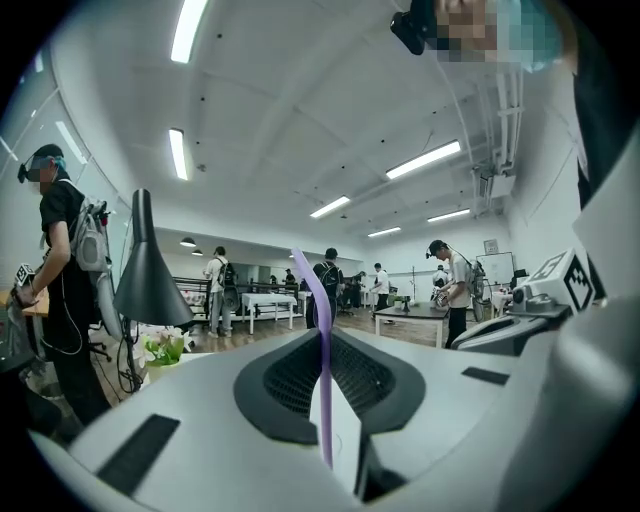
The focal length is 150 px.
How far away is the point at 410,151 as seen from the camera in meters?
2.466

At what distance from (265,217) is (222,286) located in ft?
8.704

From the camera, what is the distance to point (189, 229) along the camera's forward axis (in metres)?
3.065

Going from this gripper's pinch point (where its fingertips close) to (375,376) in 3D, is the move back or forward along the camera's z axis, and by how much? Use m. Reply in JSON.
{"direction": "back", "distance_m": 0.050}

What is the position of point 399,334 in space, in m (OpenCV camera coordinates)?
(1.644, 1.663, 2.749)

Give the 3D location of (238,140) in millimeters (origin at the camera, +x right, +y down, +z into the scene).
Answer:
(-1651, -2305, 2370)

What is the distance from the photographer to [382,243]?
20.405 ft

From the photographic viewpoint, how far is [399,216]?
193.97 inches

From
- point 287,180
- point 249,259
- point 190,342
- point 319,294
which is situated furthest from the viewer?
point 249,259

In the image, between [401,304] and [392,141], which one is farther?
[392,141]

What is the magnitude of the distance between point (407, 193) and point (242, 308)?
527.0cm

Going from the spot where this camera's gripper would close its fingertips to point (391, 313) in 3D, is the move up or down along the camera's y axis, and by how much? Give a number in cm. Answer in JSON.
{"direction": "down", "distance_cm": 63.3}

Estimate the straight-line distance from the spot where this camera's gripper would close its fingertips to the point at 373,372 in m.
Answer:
0.052

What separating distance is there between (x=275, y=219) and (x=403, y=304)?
4.126 meters

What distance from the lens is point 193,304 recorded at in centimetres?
205.2

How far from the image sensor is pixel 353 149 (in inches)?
105.07

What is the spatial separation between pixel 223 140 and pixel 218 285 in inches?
112.21

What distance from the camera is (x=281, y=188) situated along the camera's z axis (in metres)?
3.931

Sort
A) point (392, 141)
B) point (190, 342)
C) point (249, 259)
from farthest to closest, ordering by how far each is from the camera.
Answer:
point (249, 259), point (392, 141), point (190, 342)

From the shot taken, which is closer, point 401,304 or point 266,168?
point 401,304

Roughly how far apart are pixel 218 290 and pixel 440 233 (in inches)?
267.87

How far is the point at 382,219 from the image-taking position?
206.79 inches

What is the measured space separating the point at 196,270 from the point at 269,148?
4.098 m

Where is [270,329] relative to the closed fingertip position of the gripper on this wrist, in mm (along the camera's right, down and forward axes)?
(-1092, 1542, 2855)

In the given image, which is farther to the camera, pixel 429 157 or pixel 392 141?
pixel 392 141

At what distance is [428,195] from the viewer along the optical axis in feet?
11.808

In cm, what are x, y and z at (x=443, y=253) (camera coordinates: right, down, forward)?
(141.0, -2.1, 146.3)
